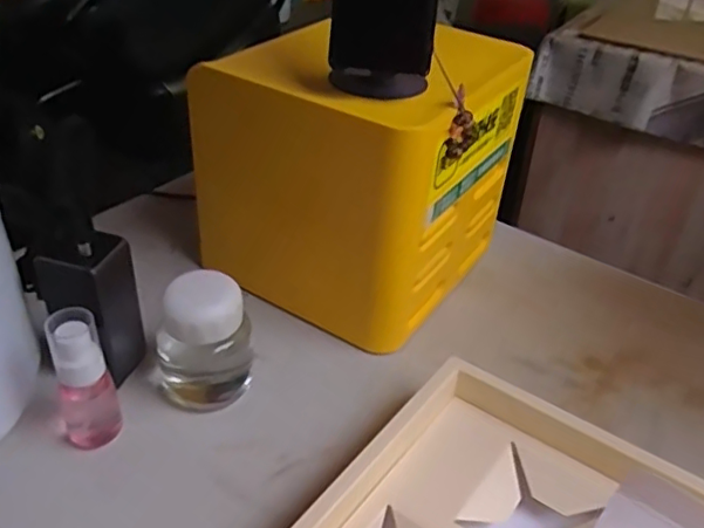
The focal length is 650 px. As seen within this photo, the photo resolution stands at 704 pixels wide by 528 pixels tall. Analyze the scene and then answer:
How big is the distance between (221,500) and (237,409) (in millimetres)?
85

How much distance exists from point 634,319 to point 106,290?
0.505m

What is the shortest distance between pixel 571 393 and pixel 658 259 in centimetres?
129.8

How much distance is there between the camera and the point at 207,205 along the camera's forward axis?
630 millimetres

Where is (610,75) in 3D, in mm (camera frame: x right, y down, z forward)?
(616, -449, 1553)

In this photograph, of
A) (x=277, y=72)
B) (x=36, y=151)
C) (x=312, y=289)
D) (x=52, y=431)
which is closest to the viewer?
(x=52, y=431)

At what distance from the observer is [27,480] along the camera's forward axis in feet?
1.553

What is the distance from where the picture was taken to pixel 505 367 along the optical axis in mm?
605

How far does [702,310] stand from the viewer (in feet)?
2.232

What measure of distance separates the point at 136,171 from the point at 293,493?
1.262 m

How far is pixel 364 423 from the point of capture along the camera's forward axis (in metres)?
0.537

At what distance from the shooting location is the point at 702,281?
1.675 metres

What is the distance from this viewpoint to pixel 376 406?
55.2 cm

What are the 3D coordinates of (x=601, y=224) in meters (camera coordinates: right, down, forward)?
(0.675, -0.108, 1.765)

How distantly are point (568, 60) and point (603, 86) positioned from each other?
0.107m

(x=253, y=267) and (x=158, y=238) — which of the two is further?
(x=158, y=238)

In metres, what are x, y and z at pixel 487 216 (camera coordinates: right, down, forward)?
(0.147, -0.052, 0.705)

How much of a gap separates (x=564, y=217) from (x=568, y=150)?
7.83 inches

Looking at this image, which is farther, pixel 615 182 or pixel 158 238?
pixel 615 182

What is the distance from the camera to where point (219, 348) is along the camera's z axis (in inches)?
20.30

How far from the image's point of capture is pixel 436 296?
2.181 ft

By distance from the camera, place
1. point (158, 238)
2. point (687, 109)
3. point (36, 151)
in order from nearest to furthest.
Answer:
point (158, 238) → point (36, 151) → point (687, 109)

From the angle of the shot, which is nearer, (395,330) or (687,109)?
(395,330)
